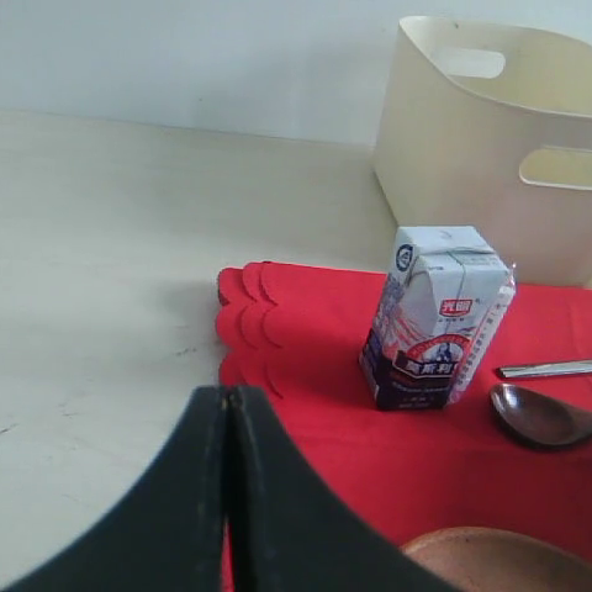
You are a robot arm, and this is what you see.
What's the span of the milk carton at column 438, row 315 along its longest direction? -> 0.107 metres
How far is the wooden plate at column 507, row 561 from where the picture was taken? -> 0.277 metres
